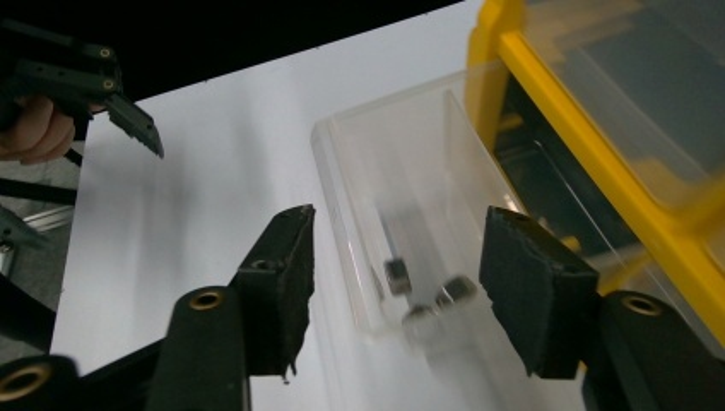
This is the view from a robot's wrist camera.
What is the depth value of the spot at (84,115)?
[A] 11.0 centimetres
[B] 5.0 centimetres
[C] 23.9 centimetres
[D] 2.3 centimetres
C
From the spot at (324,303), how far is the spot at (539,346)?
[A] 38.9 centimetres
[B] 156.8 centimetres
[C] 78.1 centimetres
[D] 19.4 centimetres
D
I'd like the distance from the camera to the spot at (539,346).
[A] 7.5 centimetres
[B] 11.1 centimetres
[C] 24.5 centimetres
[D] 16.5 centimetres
A
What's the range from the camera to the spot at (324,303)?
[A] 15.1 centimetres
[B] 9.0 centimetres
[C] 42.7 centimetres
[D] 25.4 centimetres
D
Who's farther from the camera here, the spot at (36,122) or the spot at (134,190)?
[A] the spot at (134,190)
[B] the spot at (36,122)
A
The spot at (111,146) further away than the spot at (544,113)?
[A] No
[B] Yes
B
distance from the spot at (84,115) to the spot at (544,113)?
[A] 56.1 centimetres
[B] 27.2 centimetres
B
